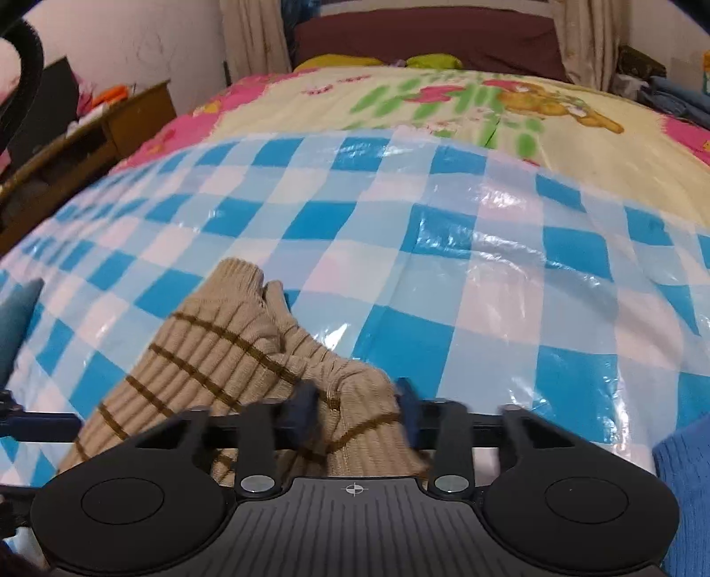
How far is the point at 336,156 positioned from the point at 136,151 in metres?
1.255

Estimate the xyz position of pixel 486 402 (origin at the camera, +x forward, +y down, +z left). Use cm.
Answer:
(16.4, 5.3, -7.1)

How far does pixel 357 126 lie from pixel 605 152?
388 millimetres

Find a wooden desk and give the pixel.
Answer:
(89,129)

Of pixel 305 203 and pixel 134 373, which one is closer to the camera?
pixel 134 373

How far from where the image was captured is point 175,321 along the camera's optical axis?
0.527ft

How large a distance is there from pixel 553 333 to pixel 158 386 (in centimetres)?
22.2

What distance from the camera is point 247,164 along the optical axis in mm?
375

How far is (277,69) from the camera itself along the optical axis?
172.4 cm

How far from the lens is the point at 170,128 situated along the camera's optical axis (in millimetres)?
721

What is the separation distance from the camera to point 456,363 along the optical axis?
183mm

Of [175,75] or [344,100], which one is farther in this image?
[175,75]

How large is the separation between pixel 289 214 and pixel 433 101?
403 mm

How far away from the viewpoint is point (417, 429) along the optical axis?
0.280ft

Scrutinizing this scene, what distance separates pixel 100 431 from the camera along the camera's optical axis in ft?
0.383

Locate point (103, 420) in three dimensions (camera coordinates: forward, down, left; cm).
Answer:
(12.1, 5.7, 12.5)

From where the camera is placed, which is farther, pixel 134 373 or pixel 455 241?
pixel 455 241

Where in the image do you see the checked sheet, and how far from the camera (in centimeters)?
[444, 249], 23.5 centimeters

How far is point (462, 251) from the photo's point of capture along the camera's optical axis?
23.0cm
